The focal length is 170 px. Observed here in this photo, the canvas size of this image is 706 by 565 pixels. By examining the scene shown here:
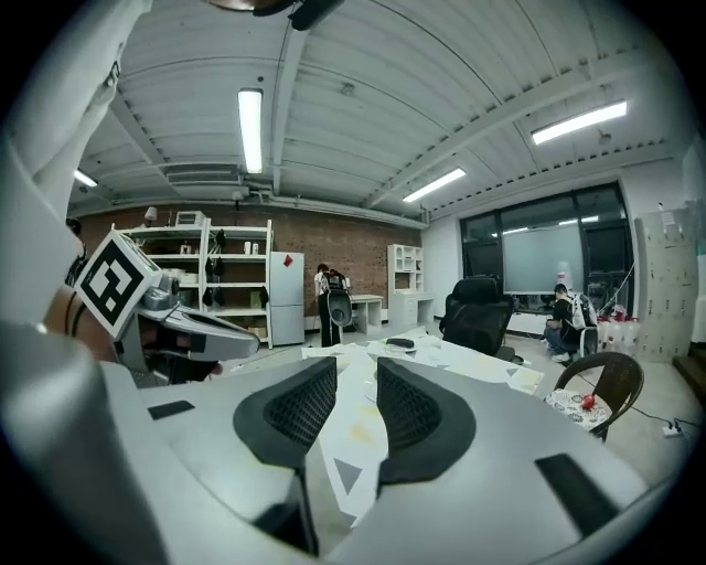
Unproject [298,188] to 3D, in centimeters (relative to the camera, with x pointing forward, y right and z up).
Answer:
(294.8, -111.3, 171.3)

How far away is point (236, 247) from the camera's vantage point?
2.616 meters

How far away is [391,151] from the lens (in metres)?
2.045

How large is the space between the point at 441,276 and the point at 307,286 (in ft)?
10.458

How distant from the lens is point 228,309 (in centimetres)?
219.8

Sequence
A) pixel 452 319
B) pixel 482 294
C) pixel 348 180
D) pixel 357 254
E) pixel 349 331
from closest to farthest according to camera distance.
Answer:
pixel 482 294 → pixel 452 319 → pixel 348 180 → pixel 349 331 → pixel 357 254

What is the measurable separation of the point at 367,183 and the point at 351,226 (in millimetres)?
1052

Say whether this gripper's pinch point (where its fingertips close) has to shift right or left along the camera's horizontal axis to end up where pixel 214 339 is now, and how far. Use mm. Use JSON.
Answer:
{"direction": "left", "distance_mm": 126}

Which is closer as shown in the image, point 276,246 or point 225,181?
point 225,181

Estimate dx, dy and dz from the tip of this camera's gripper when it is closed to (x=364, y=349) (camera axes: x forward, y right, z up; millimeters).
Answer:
(661, 51, -302)

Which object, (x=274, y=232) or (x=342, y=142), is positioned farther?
(x=274, y=232)

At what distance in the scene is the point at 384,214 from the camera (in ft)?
11.699

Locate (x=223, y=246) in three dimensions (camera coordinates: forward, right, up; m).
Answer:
(2.099, -1.975, 0.438)

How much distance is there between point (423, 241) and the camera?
14.704 ft

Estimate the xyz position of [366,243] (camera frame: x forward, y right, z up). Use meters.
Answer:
(3.855, 0.264, 0.764)

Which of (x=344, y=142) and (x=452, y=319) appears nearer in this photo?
(x=452, y=319)

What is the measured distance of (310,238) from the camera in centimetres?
328.1

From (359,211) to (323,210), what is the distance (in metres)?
0.727

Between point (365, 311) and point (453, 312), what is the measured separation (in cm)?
220.3

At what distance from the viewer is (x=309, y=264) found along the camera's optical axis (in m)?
3.255

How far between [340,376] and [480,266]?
4.118 meters

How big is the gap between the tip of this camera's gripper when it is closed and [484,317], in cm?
124.7

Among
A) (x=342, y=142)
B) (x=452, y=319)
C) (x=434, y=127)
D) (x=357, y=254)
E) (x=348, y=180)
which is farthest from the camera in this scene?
(x=357, y=254)

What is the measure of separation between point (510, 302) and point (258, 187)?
347.1 cm

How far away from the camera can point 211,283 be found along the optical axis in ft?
6.630

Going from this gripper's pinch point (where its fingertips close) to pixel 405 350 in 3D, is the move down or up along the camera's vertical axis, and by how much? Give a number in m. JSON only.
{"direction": "down", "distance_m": 0.293}

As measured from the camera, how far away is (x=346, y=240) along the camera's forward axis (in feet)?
11.921
